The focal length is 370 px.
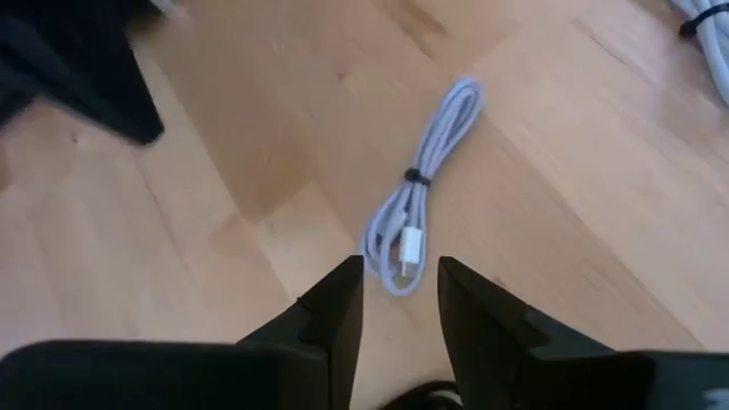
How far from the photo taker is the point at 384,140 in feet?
0.686

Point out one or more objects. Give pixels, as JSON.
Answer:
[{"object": "white USB-C cable", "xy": [420, 187]}]

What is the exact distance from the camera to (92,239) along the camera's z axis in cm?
24.9

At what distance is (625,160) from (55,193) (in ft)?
1.233

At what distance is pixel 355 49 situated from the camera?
226 millimetres

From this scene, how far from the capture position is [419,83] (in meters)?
0.211

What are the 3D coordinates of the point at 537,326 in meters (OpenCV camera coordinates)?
(0.030, 0.021, 0.065)

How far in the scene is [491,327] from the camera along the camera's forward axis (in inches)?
2.77

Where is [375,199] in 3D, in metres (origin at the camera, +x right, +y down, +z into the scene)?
(0.004, -0.005, 0.204)

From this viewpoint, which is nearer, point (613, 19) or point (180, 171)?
point (613, 19)

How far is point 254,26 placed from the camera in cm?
25.2

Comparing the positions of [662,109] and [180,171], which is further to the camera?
[180,171]

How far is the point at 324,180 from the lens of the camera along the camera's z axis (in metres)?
0.214

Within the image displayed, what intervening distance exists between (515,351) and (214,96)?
0.250 metres

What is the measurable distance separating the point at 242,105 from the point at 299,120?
0.045 metres

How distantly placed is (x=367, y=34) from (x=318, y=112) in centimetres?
5.7

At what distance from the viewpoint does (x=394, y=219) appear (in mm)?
193
